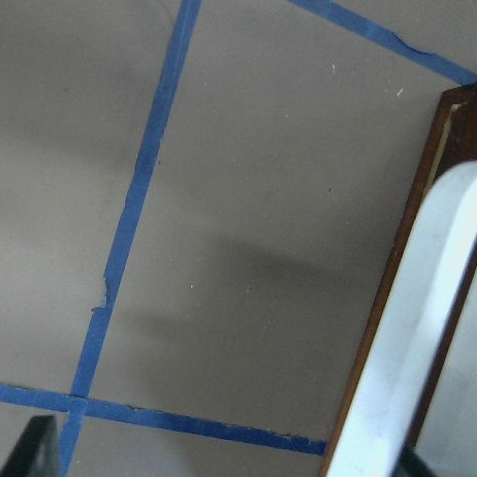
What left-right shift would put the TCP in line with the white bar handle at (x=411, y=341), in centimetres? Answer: right: 6.5
